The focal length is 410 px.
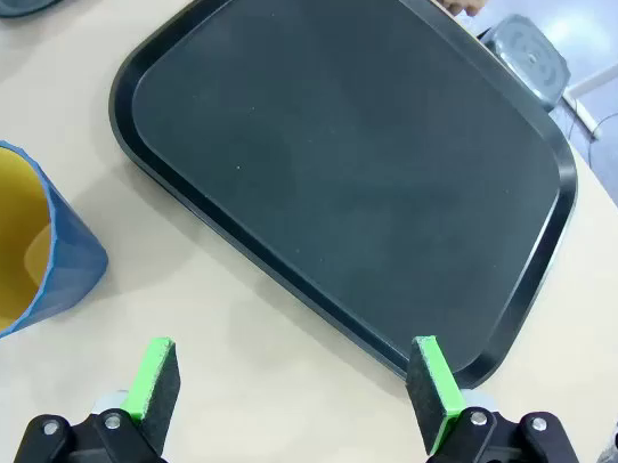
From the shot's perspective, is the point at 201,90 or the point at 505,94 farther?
the point at 505,94

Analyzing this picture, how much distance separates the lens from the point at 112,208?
9.65 inches

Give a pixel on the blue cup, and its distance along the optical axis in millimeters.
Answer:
(7, 251), 198 millimeters

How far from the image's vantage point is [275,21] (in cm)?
28.5

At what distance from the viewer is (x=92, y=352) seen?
230 mm

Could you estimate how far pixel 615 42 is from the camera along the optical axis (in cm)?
176.1

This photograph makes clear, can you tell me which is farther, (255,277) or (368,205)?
(368,205)

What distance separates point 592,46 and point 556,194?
210.2cm

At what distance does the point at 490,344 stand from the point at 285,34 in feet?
0.931

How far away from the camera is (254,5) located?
0.930 ft

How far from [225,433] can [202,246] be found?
123 mm

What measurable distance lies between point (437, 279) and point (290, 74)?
7.18 inches

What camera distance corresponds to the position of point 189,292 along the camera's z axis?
25.0 centimetres

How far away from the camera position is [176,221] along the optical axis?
0.834ft

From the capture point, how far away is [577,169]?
35.0 cm

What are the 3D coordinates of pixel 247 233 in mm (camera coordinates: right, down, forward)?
(-39, 1, 260)

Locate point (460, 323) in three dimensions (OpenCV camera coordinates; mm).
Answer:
(112, 68, 288)
